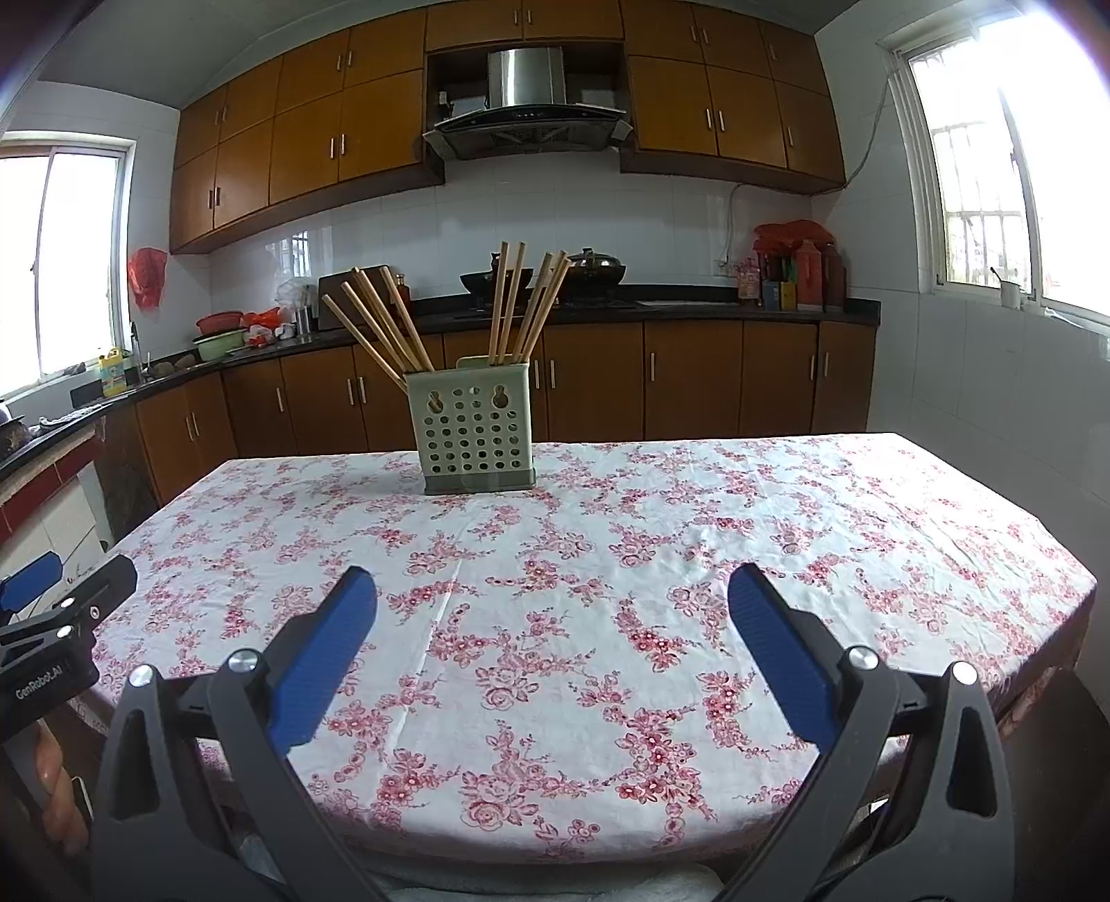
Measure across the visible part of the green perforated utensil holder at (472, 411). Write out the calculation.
Actual size ~ 13.0 cm
Edge pixels: (414, 428), (530, 421)
Size in the image = sqrt((530 - 414)**2 + (428 - 421)**2) = 116 px
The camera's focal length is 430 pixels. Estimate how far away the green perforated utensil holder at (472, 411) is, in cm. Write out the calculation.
Distance = focal length * actual size / size in the image = 430 * 13.0 / 116 = 48.2 cm
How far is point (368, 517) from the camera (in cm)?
43.6
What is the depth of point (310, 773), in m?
0.16
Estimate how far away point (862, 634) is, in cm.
23.0
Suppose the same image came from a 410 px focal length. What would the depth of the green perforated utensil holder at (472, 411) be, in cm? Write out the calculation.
Distance = focal length * actual size / size in the image = 410 * 13.0 / 116 = 45.9 cm
